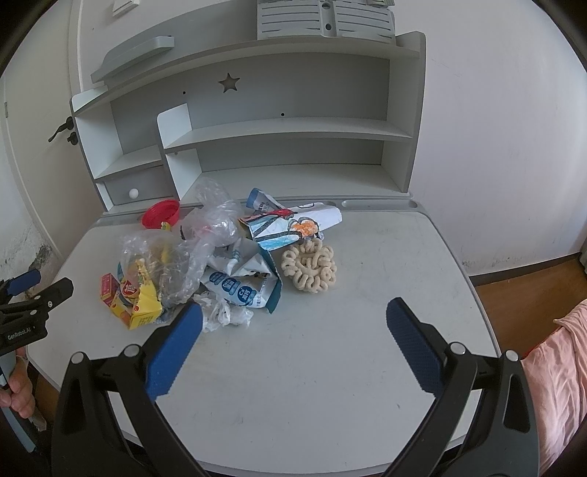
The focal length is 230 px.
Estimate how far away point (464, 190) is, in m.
0.618
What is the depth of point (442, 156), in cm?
54.9
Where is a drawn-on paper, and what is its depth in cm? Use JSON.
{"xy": [294, 224], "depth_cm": 27.3}
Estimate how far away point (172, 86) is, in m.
0.388
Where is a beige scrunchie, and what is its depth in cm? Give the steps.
Position in the image: (310, 268)
Edge pixels: (302, 242), (315, 293)
Size in the image = √((315 - 302)² + (293 - 242)²) = 53 px
Actual size ≈ 6.5 cm
Depth = focal length · actual size / size in the image = 230 · 6.5 / 53 = 28.2 cm
